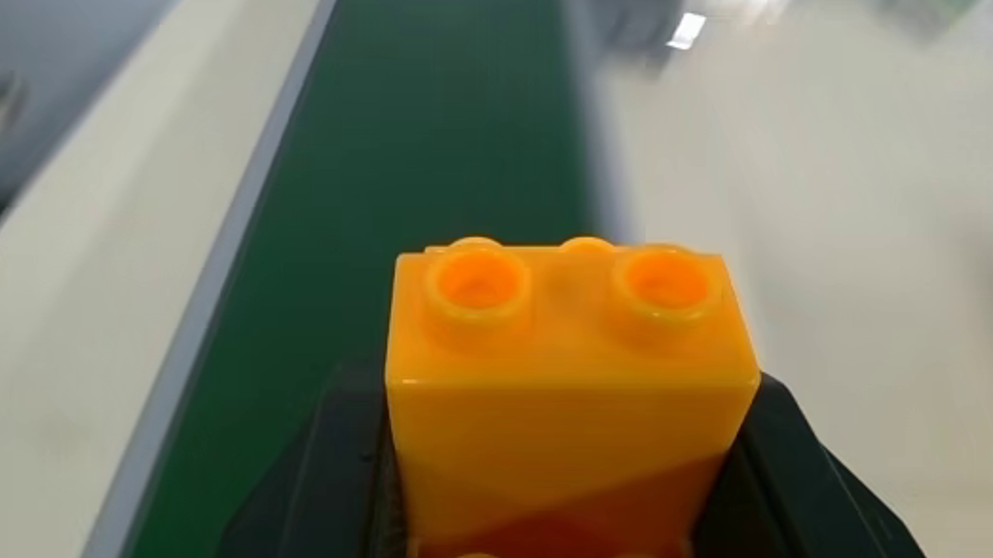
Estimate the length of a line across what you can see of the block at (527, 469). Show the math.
Real size ≈ 3.2 cm
Opposite edges: (399, 469), (718, 469)
Size in the image = 718 − 399 = 319 px
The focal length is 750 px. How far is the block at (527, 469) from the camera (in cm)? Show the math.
Depth = focal length × real size ÷ size in the image = 750 × 3.2 ÷ 319 = 7.5 cm
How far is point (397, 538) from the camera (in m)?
0.074
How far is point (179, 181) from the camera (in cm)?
31.4
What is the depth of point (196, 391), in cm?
12.5
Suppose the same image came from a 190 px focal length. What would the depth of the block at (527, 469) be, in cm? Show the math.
Depth = focal length × real size ÷ size in the image = 190 × 3.2 ÷ 319 = 1.9 cm
